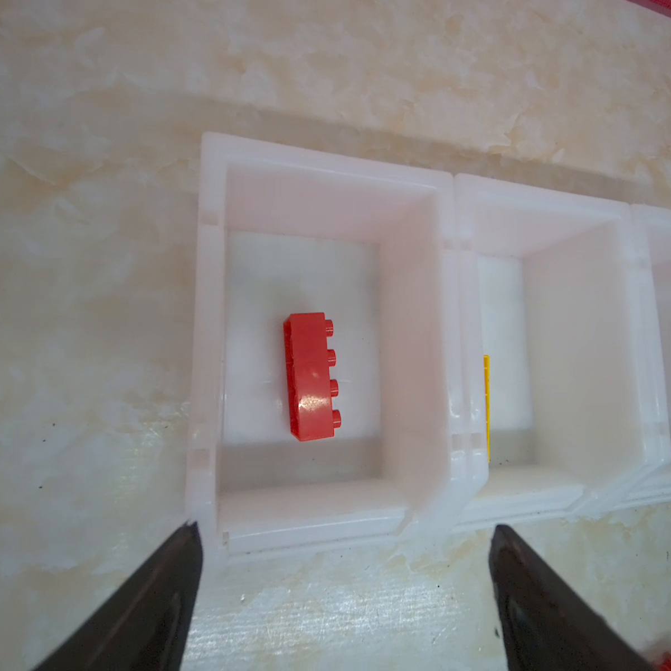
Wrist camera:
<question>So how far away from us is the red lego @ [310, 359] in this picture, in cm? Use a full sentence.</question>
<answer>Measured from the camera, the red lego @ [310, 359] is 20.3 cm away.</answer>
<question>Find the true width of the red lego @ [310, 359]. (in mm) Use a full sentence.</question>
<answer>The real-world width of the red lego @ [310, 359] is close to 23 mm.</answer>
